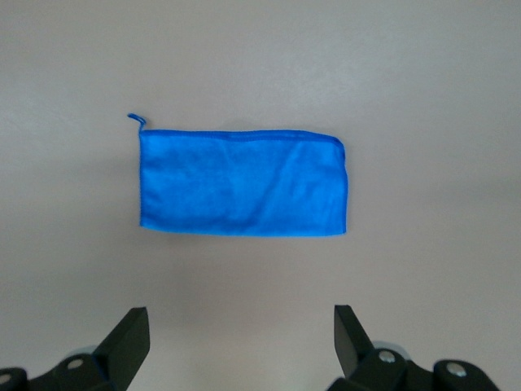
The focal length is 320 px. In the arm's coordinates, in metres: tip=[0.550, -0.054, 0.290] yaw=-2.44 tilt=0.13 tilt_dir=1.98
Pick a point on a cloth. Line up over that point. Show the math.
Cloth: at (257, 182)
Where the gripper would land: (260, 190)
Error right in the picture ≈ -0.003 m
Error up in the picture ≈ 0.010 m
Picture right, in the arm's axes = (cos(yaw), sin(yaw)) = (cos(-2.44), sin(-2.44)) = (-0.764, -0.645)
Picture up, in the arm's axes = (-sin(yaw), cos(yaw)) = (0.645, -0.764)
Move = error right * picture right + error up * picture up = -0.003 * (-0.764, -0.645) + 0.010 * (0.645, -0.764) = (0.009, -0.006) m
Goal = tip + move = (0.550, -0.054) + (0.009, -0.006) = (0.559, -0.060) m
Distance to move = sqrt(0.009^2 + (-0.006)^2) = 0.011 m
Lined up before the move (within 0.02 m)? 0.011 < 0.02, so yes
